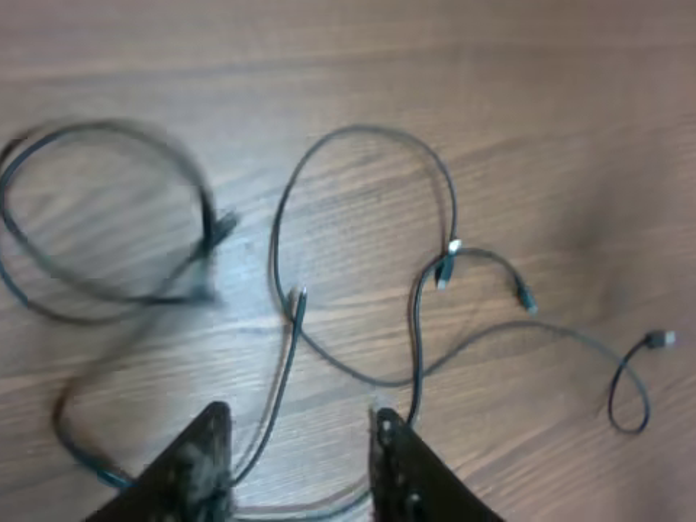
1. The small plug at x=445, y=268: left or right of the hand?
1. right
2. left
1.
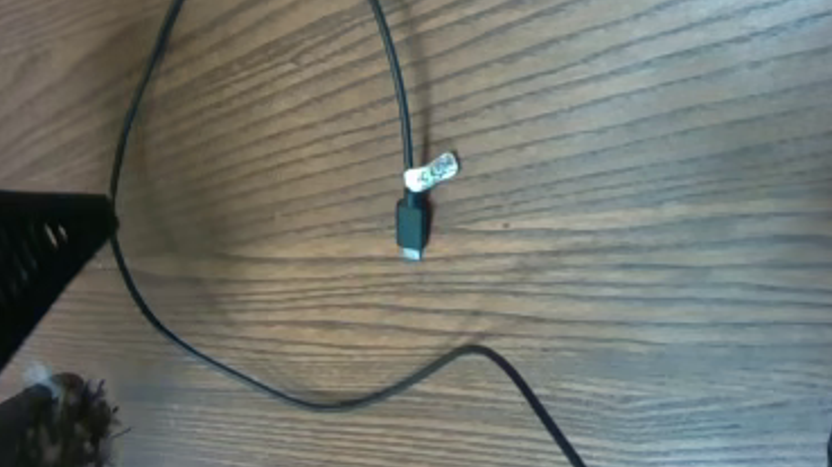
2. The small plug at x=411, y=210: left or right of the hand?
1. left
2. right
1.
